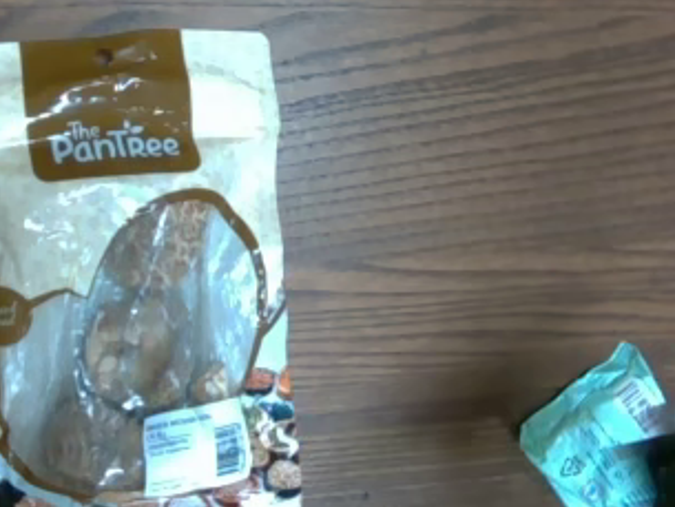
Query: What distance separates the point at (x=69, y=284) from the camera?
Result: It's about 11.1 inches away.
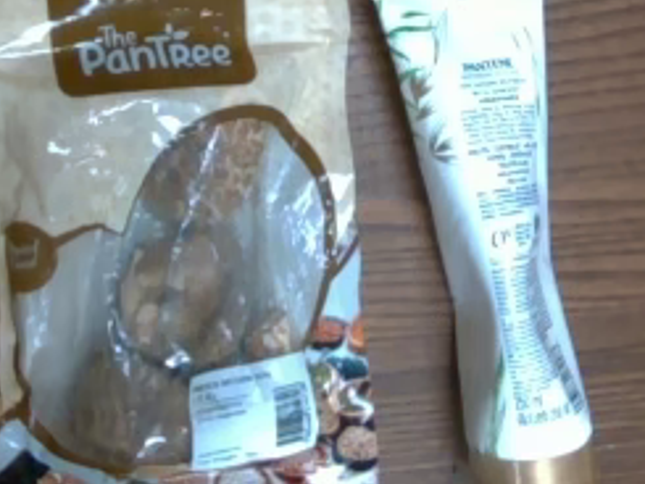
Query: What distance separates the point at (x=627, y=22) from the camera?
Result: It's about 14.1 inches away.
